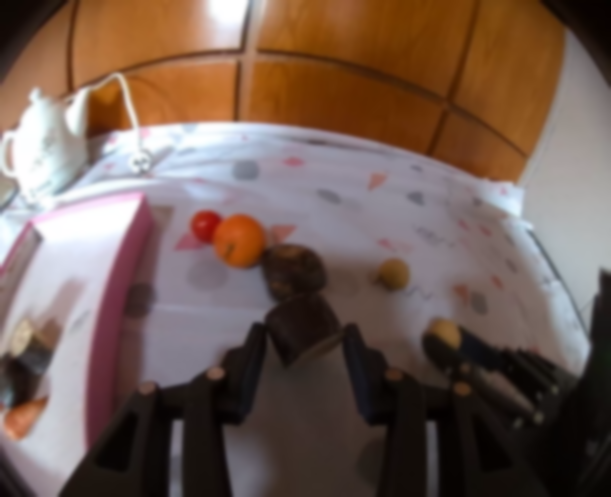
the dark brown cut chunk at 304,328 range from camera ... 0.104 m.
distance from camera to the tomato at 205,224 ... 0.169 m.
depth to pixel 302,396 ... 0.121 m.
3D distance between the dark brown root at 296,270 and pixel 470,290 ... 0.195 m.
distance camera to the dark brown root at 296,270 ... 0.155 m.
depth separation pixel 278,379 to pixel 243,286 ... 0.040 m.
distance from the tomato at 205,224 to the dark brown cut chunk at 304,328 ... 0.117 m.
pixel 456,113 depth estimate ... 0.337 m.
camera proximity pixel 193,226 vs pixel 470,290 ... Pixel 193,226.
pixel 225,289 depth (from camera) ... 0.160 m.
